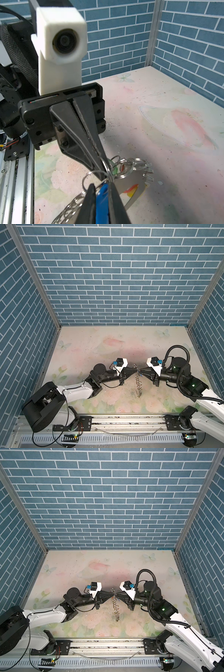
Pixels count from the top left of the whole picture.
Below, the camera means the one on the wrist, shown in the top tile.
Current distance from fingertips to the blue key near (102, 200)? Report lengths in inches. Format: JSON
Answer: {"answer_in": 0.9}
